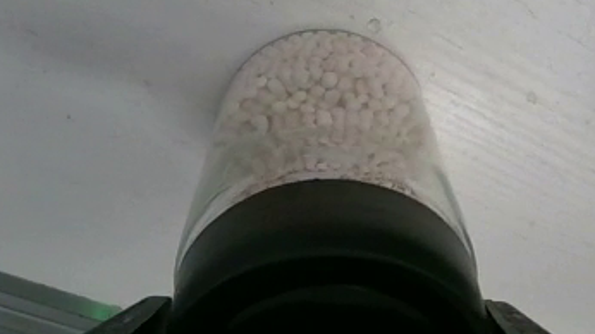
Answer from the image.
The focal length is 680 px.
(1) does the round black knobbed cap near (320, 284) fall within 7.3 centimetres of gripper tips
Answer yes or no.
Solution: Yes.
